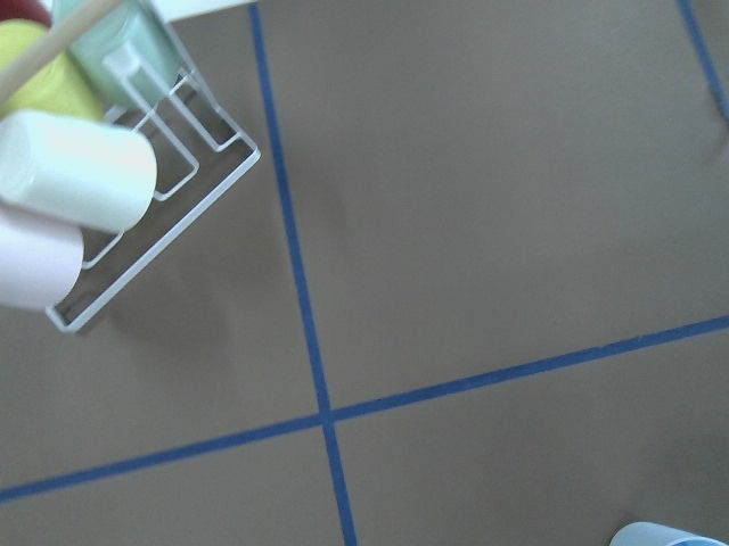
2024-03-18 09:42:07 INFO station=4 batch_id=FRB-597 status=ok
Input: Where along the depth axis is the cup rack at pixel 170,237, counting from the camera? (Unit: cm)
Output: 45.3
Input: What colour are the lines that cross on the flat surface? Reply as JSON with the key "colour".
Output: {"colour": "blue"}
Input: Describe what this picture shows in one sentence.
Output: A view from above shows a grey surface marked with crossing lines, with several cup-like objects on a white rack at the upper left and part of another white object at the bottom right.
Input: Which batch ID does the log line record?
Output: FRB-597
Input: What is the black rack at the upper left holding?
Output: The rack is white, not black, and it is holding several cup-like objects.
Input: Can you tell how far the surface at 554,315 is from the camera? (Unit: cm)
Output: 43.0
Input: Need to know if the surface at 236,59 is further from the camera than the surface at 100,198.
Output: Yes.
